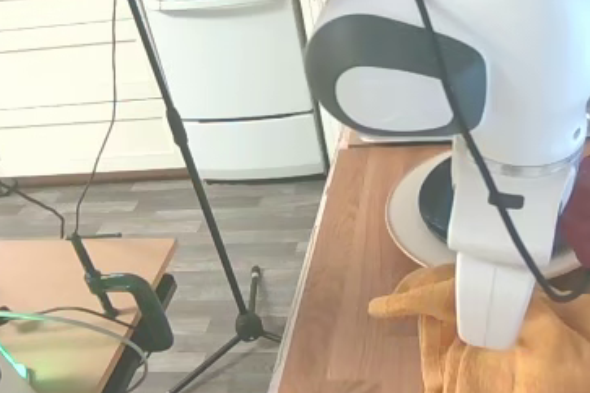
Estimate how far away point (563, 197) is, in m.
0.400
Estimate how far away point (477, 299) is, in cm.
40.7
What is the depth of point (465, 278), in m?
0.403
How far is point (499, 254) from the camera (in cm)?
38.7
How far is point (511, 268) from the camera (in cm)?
39.8
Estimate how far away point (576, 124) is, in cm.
38.9
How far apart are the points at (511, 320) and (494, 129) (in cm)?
12.7
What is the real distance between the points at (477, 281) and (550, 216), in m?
0.062
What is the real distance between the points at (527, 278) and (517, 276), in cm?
0.6
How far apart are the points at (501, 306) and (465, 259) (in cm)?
3.8
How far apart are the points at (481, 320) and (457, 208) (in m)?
0.079
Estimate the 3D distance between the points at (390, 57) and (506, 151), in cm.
10.2
